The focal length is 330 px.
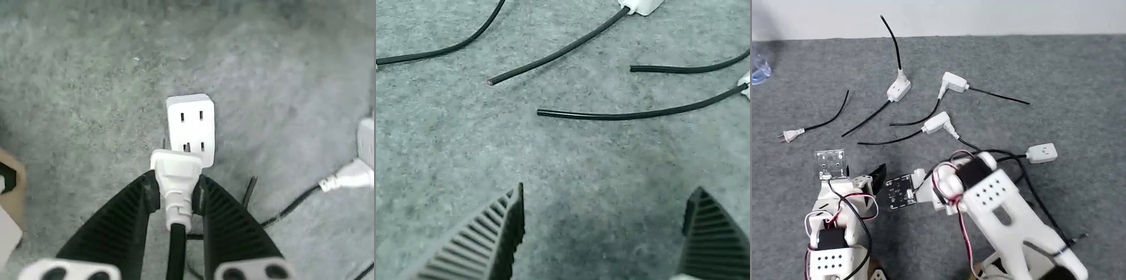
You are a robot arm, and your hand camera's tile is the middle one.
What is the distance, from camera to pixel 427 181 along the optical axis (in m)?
0.163

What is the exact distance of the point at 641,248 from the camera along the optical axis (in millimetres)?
154

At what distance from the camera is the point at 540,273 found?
148mm

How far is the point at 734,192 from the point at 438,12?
199mm

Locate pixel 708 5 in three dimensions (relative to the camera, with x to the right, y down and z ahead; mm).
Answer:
(97, -90, 223)

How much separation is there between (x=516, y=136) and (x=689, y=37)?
0.410 feet

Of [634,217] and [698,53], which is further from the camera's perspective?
[698,53]

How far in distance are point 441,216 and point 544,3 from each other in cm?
14.5

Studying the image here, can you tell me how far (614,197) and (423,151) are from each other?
0.325 feet

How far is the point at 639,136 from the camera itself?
0.583ft

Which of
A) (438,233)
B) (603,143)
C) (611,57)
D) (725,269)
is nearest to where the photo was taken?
(725,269)

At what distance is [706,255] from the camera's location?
89 mm

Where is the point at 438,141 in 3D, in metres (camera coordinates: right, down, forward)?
(-0.065, 0.001, 0.172)

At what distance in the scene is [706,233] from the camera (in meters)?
0.099

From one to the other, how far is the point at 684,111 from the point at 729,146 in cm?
2.9

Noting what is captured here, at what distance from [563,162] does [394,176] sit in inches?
3.30

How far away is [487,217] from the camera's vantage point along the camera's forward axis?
107 millimetres

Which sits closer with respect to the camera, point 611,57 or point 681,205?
point 681,205

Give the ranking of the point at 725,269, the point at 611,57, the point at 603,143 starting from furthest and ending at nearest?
the point at 611,57 > the point at 603,143 > the point at 725,269

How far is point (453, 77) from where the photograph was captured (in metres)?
0.189

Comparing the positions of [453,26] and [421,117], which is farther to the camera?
[453,26]

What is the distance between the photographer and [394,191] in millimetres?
161

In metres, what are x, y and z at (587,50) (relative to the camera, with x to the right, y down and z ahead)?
(0.015, -0.054, 0.200)
